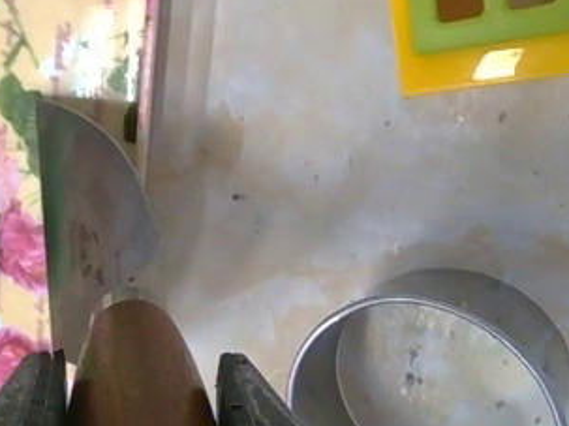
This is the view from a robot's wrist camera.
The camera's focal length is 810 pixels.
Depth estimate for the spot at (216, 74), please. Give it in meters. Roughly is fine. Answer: 0.24 m.
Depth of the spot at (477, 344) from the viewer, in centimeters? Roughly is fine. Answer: 23 cm.
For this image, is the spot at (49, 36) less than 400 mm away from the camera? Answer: Yes.
